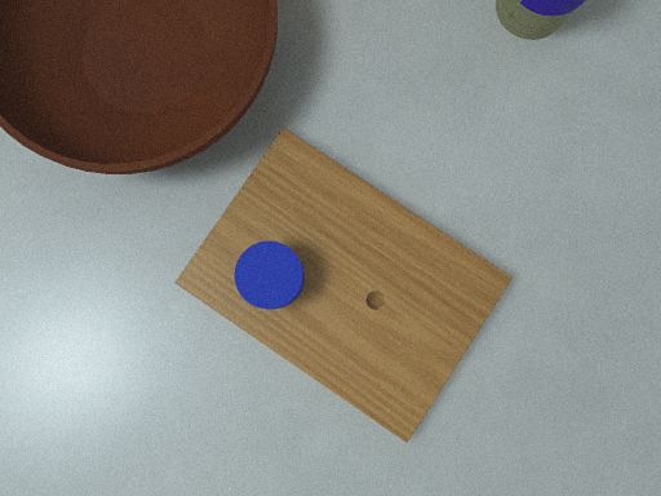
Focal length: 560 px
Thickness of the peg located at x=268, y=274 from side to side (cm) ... 4
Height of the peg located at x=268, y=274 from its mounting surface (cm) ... 2
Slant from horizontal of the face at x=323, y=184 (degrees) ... 0
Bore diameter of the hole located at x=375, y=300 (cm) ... 1
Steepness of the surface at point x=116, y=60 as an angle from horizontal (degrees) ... 0
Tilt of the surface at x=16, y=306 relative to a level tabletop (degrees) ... 0
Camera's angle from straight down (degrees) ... 6
